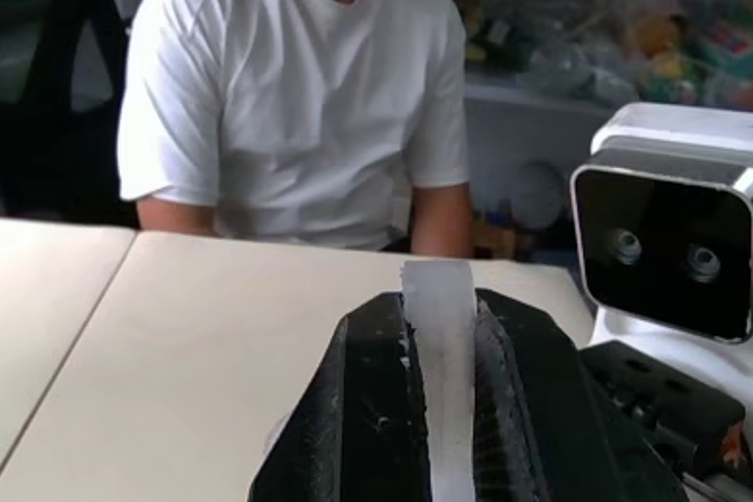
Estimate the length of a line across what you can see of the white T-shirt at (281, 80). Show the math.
Actual size ≈ 40.0 cm
Opposite edges: (130, 64), (462, 101)
Size in pixels = √((462 − 130)² + (101 − 64)²) = 334 px
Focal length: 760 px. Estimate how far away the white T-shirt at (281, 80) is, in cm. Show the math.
Depth = focal length × actual size ÷ size in pixels = 760 × 40.0 ÷ 334 = 91.0 cm
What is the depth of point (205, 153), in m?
0.861
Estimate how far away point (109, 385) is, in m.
0.477
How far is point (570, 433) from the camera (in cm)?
6.9
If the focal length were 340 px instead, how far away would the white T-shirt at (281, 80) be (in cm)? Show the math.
Depth = focal length × actual size ÷ size in pixels = 340 × 40.0 ÷ 334 = 40.7 cm
